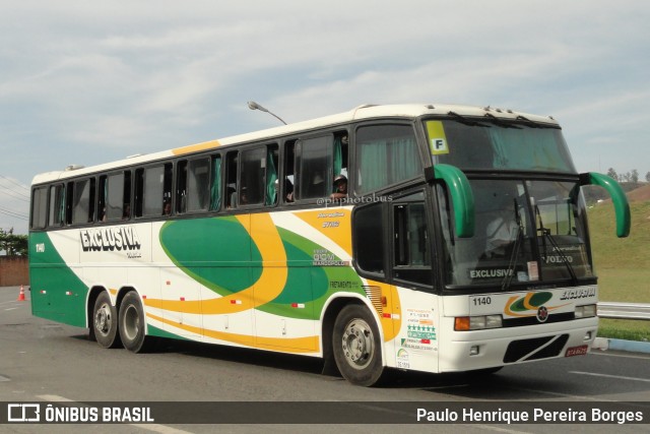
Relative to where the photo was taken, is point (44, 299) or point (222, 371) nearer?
point (222, 371)

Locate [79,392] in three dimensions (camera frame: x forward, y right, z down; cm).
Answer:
(1049, -304, 218)

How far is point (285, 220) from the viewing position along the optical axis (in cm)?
1191

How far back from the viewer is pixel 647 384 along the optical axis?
1060 centimetres

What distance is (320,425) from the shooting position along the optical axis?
816cm

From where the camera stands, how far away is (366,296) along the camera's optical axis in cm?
1045

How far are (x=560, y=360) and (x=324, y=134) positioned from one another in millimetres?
5495

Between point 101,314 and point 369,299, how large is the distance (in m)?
8.32

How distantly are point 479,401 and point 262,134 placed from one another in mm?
5357

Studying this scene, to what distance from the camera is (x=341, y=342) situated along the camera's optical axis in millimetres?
10969

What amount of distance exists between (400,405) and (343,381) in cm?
195

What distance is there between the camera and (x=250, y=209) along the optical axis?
41.6 feet

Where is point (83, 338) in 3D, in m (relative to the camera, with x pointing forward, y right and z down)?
(18.81, -5.37, 2.71)

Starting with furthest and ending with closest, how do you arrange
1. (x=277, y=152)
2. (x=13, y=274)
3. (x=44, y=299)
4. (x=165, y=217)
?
(x=13, y=274) > (x=44, y=299) > (x=165, y=217) > (x=277, y=152)

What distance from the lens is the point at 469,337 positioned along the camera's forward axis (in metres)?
9.15

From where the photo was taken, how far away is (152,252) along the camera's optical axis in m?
15.2

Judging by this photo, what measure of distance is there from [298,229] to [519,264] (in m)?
3.33

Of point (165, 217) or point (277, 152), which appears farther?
point (165, 217)

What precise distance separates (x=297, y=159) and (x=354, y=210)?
5.41 feet

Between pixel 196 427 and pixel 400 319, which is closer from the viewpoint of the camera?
pixel 196 427

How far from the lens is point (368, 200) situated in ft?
34.4

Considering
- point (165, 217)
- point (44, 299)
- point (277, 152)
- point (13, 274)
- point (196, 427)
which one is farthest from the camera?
point (13, 274)

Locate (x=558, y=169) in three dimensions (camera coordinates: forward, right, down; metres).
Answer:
(10.44, 2.88, -0.59)
